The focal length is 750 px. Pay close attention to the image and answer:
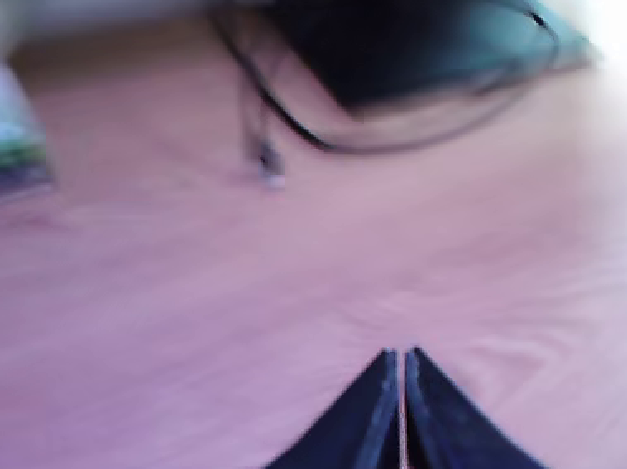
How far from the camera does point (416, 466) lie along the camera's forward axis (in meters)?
0.108

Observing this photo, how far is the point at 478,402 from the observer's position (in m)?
0.290

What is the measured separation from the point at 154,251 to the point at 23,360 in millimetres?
72

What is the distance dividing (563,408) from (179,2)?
1.187 feet

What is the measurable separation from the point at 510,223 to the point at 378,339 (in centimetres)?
10.0

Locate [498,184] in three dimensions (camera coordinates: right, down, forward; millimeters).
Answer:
(97, -26, 384)

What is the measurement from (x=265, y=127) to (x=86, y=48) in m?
0.136

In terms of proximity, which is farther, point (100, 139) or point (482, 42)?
point (482, 42)

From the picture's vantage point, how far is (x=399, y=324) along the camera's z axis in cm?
31.7

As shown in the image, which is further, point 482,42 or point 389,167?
point 482,42

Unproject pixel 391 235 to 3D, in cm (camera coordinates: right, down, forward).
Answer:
(3.7, 0.0, 35.6)

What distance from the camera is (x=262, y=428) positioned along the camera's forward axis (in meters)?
0.282

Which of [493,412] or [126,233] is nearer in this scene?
[493,412]

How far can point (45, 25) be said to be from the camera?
0.473 m

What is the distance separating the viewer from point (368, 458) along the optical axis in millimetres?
94

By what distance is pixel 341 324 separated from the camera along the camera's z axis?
0.317 metres

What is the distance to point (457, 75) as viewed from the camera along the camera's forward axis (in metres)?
0.446

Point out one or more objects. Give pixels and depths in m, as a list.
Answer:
- monitor stand (414, 10): 0.501 m
